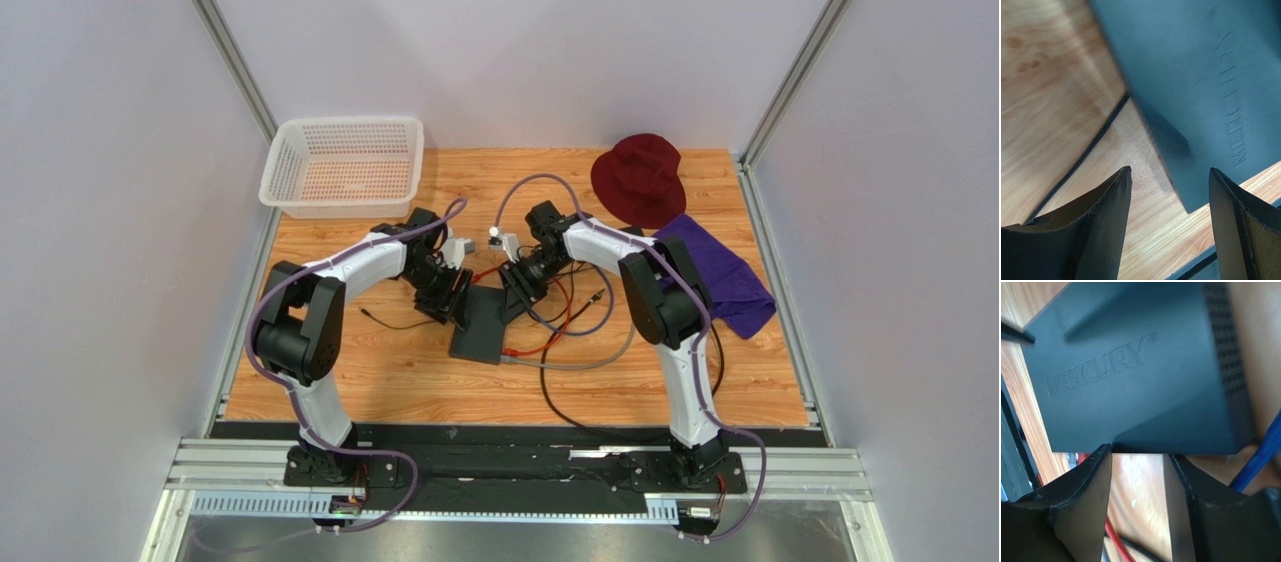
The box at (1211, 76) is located 60 mm from the end effector's fingertips.
